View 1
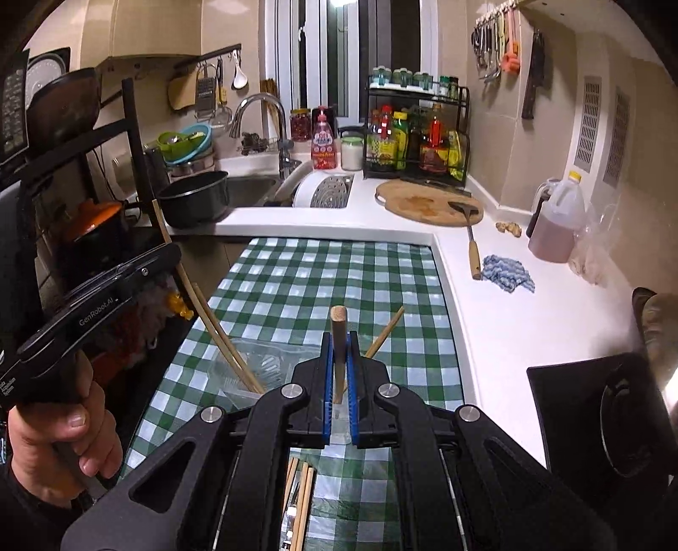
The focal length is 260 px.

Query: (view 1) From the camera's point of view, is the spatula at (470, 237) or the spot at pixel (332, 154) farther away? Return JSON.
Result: {"estimate": "spot at pixel (332, 154)"}
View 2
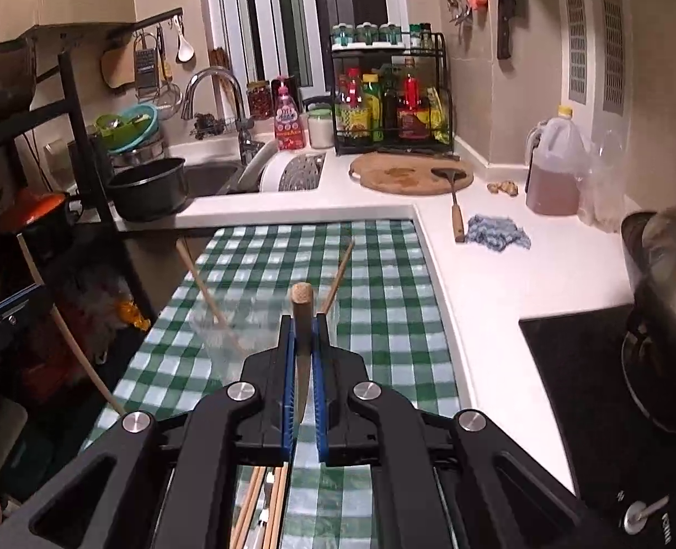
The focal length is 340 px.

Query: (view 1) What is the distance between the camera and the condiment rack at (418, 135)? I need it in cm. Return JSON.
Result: {"estimate_cm": 87.7}
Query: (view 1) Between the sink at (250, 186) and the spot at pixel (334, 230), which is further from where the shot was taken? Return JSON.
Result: {"estimate": "sink at (250, 186)"}
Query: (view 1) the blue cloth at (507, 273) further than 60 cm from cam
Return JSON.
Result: {"estimate": false}
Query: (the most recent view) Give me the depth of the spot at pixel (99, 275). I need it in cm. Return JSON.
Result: {"estimate_cm": 88.2}
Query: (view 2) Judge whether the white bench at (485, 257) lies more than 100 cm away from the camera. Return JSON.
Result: {"estimate": false}
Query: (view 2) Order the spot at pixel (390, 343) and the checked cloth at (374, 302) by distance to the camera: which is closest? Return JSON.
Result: {"estimate": "spot at pixel (390, 343)"}
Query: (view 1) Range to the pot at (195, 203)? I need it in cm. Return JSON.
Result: {"estimate_cm": 59.1}
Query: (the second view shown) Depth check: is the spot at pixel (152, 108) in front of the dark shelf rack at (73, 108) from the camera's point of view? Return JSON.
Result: {"estimate": false}
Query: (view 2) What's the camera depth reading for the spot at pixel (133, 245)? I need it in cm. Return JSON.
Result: {"estimate_cm": 86.2}
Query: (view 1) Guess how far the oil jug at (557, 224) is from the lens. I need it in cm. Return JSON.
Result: {"estimate_cm": 46.2}
